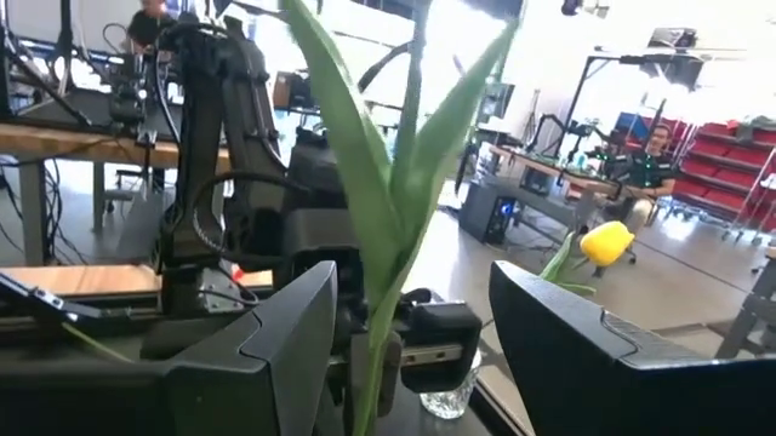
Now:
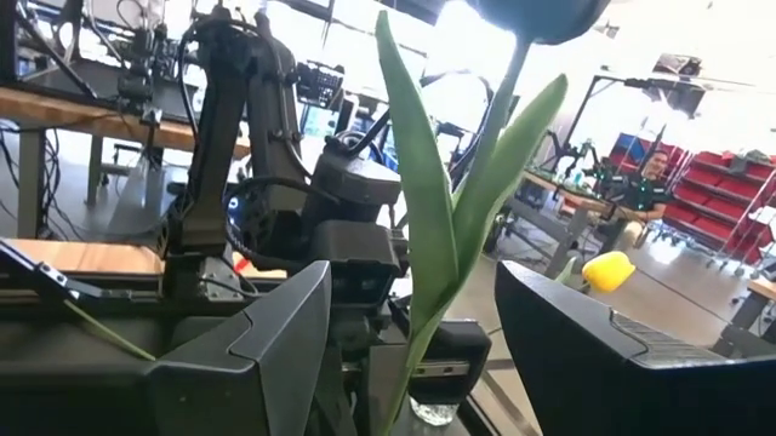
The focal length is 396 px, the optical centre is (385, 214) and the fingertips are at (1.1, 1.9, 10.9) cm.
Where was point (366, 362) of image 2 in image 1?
[349, 353]
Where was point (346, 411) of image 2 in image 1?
[331, 410]
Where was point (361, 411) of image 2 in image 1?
[347, 409]
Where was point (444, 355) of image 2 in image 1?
[435, 340]
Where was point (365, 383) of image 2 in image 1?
[349, 377]
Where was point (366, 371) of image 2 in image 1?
[349, 363]
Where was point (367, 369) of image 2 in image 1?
[350, 362]
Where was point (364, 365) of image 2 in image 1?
[348, 356]
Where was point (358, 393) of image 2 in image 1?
[346, 388]
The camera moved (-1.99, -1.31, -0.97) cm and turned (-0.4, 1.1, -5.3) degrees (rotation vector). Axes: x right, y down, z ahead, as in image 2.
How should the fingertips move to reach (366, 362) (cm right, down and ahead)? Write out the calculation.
In image 1: (349, 353)
Lens distortion: small
Corrected for the turn = (349, 353) rotated by (0.4, -1.1, 5.3) degrees = (329, 346)
Parallax in x = 329 - 366 = -37 px
Pixels from centre = 329 - 385 = -56 px
Depth = (focal length · move right - pixels from centre · move ahead) / parallax = (396 · (-1.99) - (-56) · (-0.97)) / (-37) = (-788.04 - 54.32) / (-37) = -842.36 / (-37) = 22.8 cm
Right of the camera = (x - centre x) · depth / focal length = (366 - 385) · 22.8 / 396 = -1.1 cm
Down from the camera = (y - centre y) · depth / focal length = (362 - 214) · 22.8 / 396 = 8.5 cm
From the fingertips = (right, down, depth) - fingertips = (-1.1, 8.5, 22.8) - (1.1, 1.9, 10.9) = (-2.2, 6.6, 11.9) cm
If I closed now, would that point be between the fingertips? no
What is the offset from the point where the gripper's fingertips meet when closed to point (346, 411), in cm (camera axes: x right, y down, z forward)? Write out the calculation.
In image 1: (331, 410)
Lens distortion: small
Corrected for the turn = (331, 410) rotated by (0.4, -1.1, 5.3) degrees = (306, 401)
Parallax in x = 306 - 346 = -40 px
Pixels from centre = 306 - 385 = -79 px
Depth = (focal length · move right - pixels from centre · move ahead) / parallax = (396 · (-1.99) - (-79) · (-0.97)) / (-40) = (-788.04 - 76.63) / (-40) = -864.67 / (-40) = 21.6 cm
Right of the camera = (x - centre x) · depth / focal length = (346 - 385) · 21.6 / 396 = -2.1 cm
Down from the camera = (y - centre y) · depth / focal length = (411 - 214) · 21.6 / 396 = 10.7 cm
From the fingertips = (right, down, depth) - fingertips = (-2.1, 10.7, 21.6) - (1.1, 1.9, 10.9) = (-3.2, 8.8, 10.7) cm
If I closed now, would that point be between the fingertips? no
